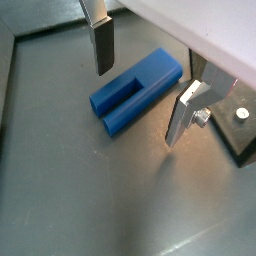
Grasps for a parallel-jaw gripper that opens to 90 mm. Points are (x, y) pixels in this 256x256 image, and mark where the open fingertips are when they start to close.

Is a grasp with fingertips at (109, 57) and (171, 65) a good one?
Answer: No

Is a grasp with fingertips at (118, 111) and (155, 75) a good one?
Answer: No

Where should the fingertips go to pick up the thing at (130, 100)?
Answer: [[112, 70], [181, 107]]

